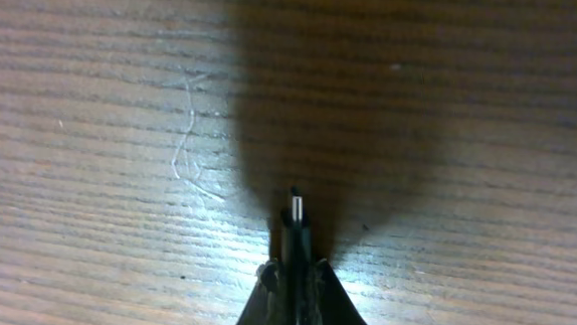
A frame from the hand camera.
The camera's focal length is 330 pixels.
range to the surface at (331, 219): 9 centimetres
